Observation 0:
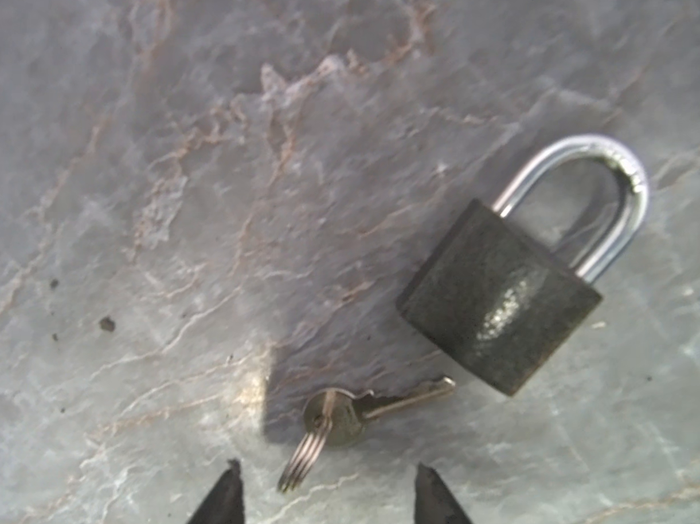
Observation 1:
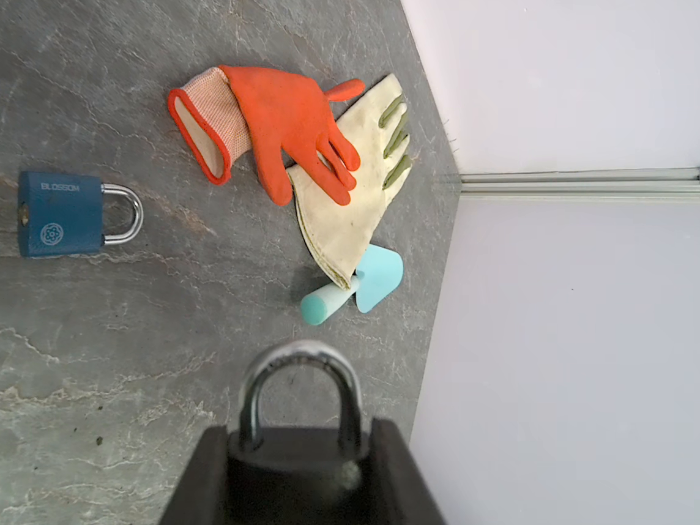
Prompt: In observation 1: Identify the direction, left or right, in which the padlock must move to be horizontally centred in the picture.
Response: Right

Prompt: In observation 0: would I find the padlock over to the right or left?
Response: Right

